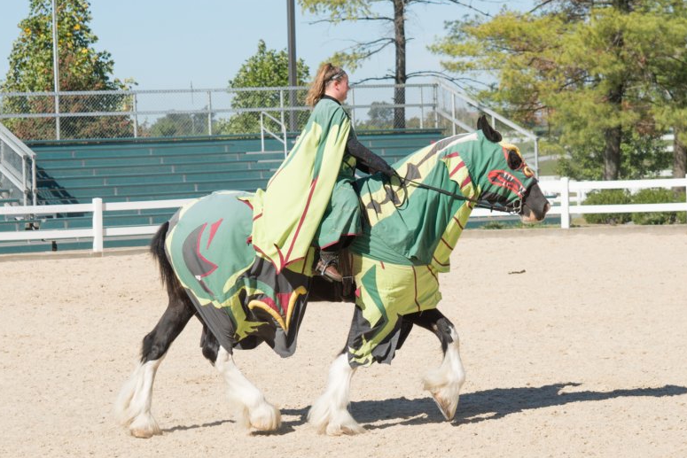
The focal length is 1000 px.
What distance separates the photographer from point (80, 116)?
23586 mm

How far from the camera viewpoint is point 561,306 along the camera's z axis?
1075cm

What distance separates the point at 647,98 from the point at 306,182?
73.6ft

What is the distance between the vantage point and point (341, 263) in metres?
5.94

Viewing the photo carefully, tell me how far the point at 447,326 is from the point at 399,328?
0.33 m

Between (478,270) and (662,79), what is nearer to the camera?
(478,270)

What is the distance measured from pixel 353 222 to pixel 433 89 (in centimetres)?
2076

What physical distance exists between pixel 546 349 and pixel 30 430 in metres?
4.26

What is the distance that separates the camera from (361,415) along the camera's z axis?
6483mm

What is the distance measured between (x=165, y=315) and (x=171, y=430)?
0.72 meters

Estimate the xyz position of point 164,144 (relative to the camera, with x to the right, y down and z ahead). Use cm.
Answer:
(-435, -205, 2440)

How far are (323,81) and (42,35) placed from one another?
1485 inches

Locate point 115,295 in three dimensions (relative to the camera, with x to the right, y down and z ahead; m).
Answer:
(-2.87, 0.84, 12.65)

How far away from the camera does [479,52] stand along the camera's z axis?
28.0 m

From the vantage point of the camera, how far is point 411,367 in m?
7.92

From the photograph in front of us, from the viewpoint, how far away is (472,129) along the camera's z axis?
2409 cm

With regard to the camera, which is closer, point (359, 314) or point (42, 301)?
point (359, 314)

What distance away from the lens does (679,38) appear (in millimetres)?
24730

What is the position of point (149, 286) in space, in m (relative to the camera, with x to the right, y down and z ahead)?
(-2.58, 0.77, 13.34)

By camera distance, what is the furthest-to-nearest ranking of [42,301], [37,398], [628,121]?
[628,121] > [42,301] > [37,398]

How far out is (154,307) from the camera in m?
11.5

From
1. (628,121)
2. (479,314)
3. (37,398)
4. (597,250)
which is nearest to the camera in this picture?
(37,398)

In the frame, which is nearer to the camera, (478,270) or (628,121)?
(478,270)
